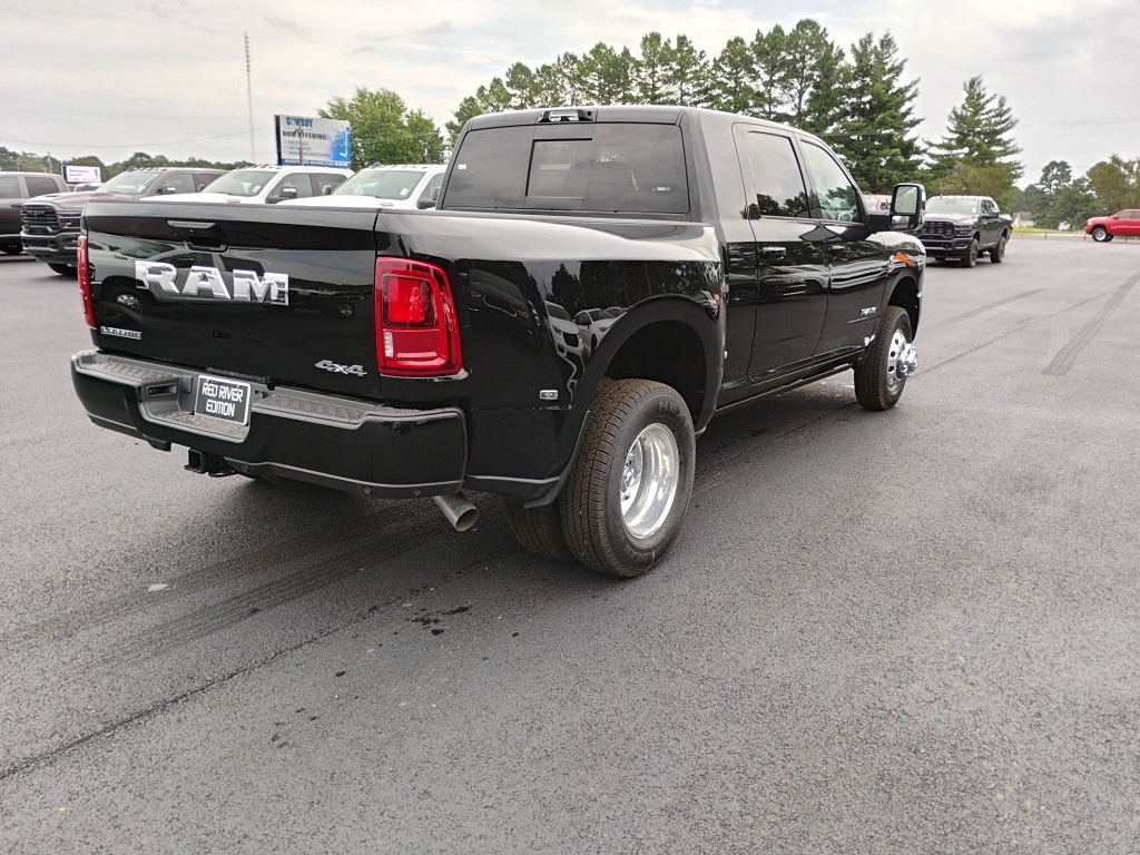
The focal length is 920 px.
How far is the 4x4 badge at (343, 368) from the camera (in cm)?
299.6
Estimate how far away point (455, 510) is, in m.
3.219
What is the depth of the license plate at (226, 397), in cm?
344.3
